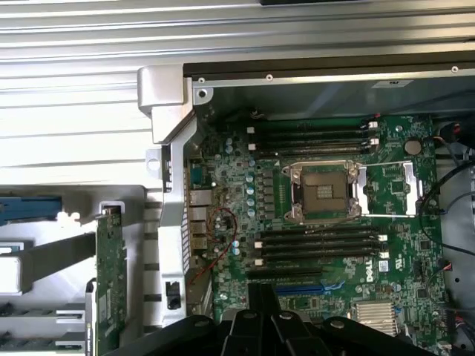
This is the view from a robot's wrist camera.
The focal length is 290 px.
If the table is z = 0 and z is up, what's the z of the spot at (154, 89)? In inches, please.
Around 6.5 inches.
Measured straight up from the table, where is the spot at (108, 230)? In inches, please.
Around 2.4 inches.
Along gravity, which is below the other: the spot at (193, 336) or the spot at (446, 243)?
The spot at (446, 243).
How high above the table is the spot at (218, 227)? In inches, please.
Around 0.8 inches.
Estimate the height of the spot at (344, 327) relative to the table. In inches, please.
Around 10.6 inches.
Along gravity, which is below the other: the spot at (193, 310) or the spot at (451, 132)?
The spot at (451, 132).
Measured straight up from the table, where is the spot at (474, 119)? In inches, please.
Around 0.9 inches.
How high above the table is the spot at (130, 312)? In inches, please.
Around 0.0 inches.
